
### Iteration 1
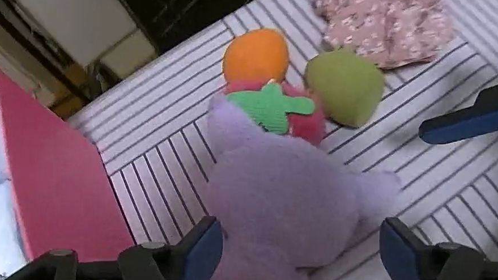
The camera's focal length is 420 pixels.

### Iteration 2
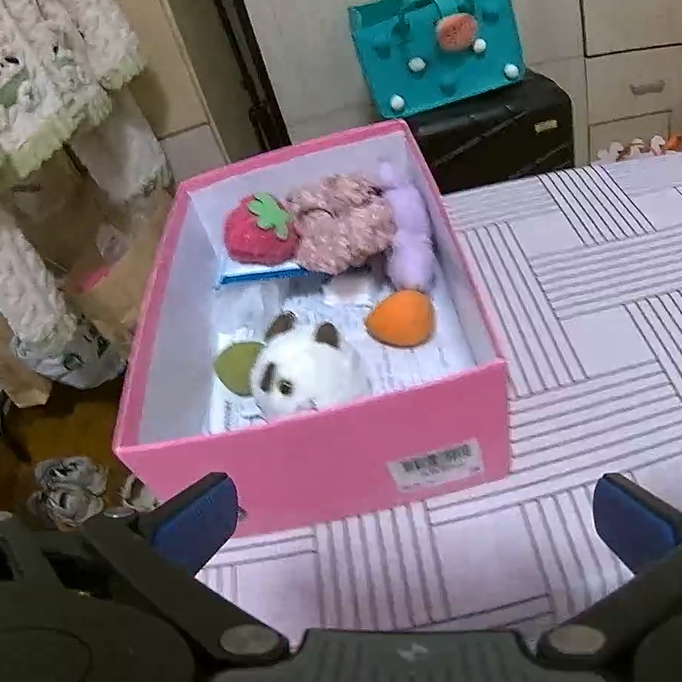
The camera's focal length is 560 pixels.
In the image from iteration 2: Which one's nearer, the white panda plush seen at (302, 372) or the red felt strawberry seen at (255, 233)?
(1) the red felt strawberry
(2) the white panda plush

2

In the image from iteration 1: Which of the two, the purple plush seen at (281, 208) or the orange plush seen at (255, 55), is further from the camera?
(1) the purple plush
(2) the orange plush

2

